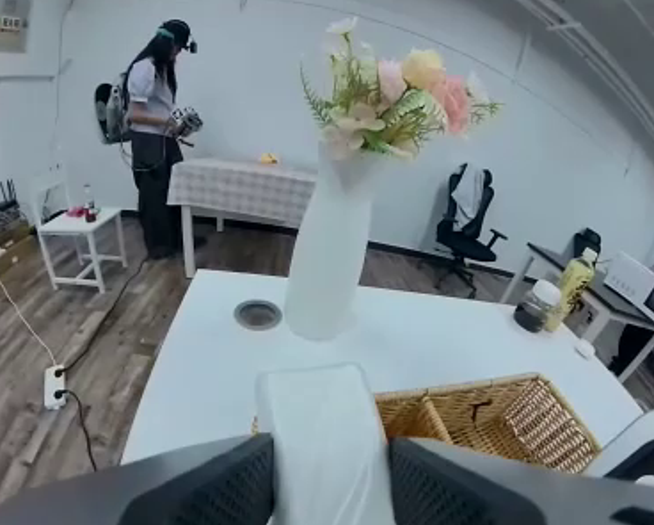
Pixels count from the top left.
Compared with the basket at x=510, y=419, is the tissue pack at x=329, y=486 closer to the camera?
yes
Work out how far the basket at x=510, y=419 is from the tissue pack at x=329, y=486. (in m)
about 0.28 meters
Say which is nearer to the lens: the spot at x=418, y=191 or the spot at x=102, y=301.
the spot at x=102, y=301
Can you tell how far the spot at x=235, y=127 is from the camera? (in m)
about 2.30 meters
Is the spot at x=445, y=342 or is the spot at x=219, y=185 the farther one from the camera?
the spot at x=219, y=185
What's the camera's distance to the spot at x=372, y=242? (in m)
about 2.91 meters
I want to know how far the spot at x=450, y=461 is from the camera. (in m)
about 0.06 meters
